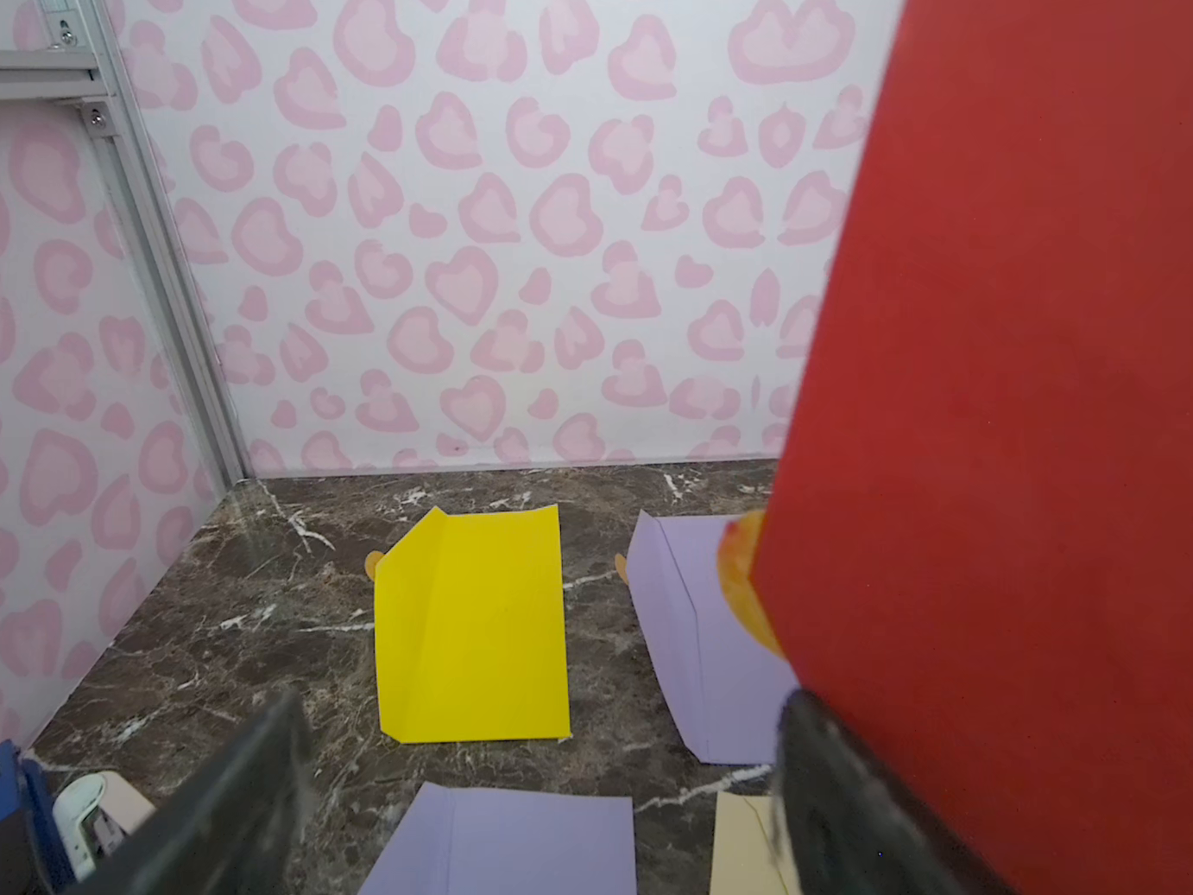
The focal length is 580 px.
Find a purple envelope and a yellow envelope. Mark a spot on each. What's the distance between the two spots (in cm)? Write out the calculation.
Purple envelope: at (723, 680), depth ≈ 39.9 cm
Yellow envelope: at (470, 604), depth ≈ 47.0 cm
Difference in the image plane ≈ 18.4 cm
Depth difference = 47.0 − 39.9 = 7.1 cm
Distance = √(difference in the image plane² + depth difference²) = √(18.4² + 7.1²) = 19.7 cm
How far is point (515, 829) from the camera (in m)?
0.332
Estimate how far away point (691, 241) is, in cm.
55.3
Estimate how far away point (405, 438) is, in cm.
65.7
